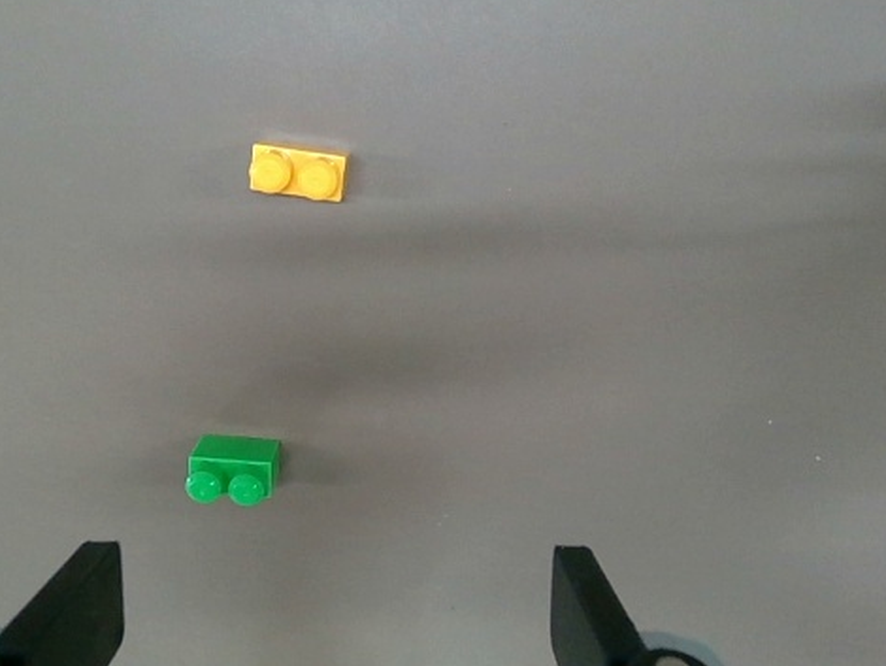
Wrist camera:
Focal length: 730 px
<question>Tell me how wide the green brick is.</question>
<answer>6.6cm</answer>
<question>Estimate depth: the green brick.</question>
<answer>54.9cm</answer>
